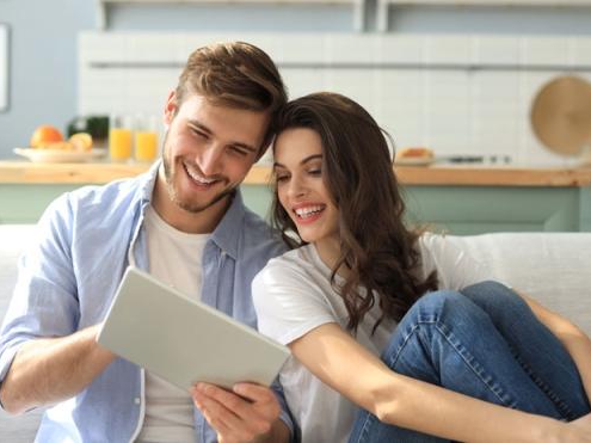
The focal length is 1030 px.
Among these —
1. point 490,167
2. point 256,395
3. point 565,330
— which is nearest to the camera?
point 256,395

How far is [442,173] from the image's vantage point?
3255 millimetres

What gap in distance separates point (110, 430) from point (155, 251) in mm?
355

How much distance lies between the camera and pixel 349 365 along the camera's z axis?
1685 millimetres

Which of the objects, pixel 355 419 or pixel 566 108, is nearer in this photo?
pixel 355 419

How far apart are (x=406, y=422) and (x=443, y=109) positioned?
412 centimetres

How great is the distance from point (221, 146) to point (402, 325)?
0.47 m

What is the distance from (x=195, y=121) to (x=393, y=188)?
405 millimetres

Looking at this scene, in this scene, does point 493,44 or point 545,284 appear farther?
point 493,44

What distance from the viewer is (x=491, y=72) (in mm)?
5599

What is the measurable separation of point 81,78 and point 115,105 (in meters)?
0.23

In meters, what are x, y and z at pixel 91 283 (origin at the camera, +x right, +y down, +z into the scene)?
(-0.38, 0.11, 1.91)

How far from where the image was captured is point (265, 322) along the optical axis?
1.82 meters

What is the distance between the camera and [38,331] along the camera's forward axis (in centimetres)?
180

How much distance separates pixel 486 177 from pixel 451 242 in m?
1.10

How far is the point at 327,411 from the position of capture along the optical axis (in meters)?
1.88

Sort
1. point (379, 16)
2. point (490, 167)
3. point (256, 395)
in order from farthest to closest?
point (379, 16) > point (490, 167) > point (256, 395)

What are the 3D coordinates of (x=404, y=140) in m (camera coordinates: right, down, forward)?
(0.59, -0.44, 5.60)

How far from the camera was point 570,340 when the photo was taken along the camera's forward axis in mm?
1841

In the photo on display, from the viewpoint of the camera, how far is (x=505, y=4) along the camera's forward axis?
18.3 ft

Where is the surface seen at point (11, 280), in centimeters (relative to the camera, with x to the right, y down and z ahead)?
(-59, 12, 214)

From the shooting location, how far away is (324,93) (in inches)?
76.1

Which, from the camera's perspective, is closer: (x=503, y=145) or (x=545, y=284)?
(x=545, y=284)
